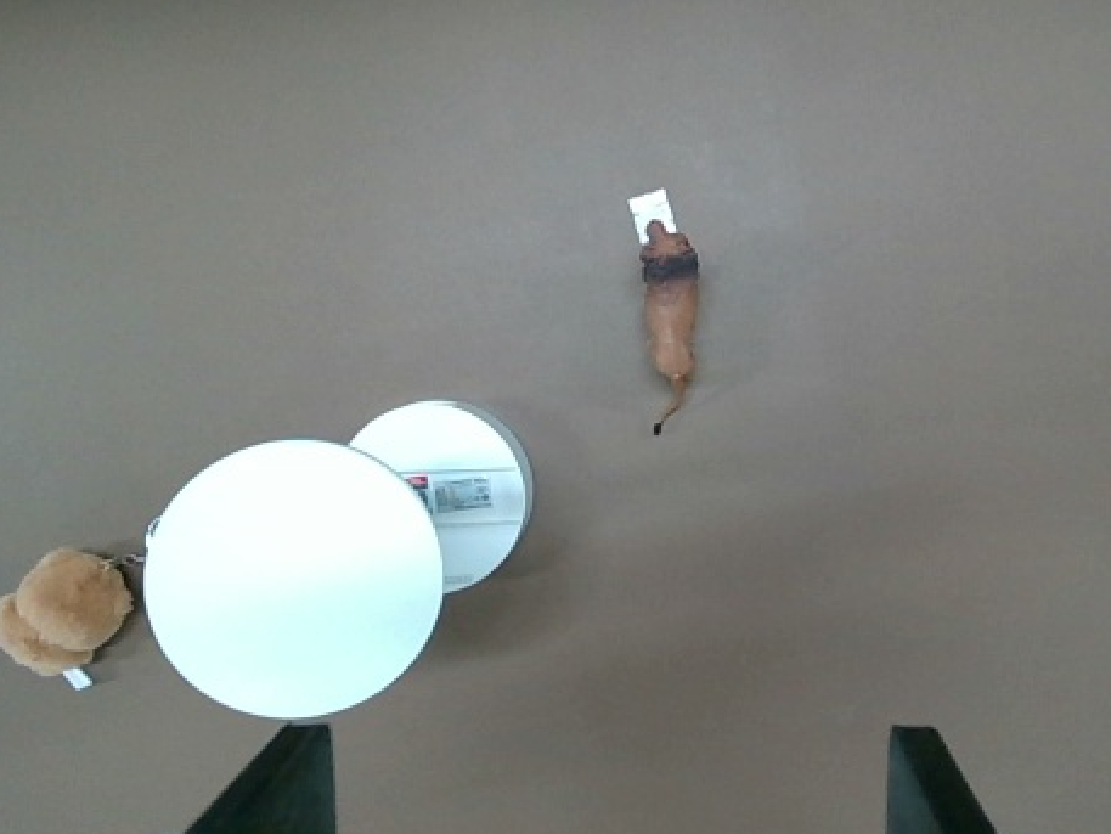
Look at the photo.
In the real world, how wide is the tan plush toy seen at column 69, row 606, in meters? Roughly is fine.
0.08 m

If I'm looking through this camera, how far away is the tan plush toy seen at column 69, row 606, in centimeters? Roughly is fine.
57 cm

